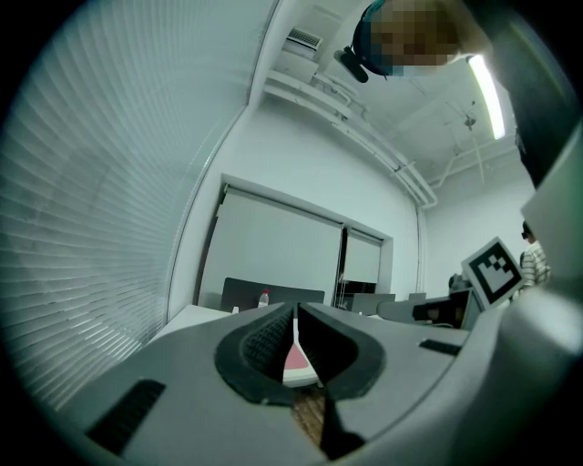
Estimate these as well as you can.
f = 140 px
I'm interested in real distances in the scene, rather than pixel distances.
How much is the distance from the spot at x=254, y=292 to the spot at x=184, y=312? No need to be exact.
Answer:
~0.5 m
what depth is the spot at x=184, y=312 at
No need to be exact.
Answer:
~0.6 m
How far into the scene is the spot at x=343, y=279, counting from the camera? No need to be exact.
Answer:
~1.5 m
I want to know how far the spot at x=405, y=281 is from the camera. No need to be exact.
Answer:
~1.8 m
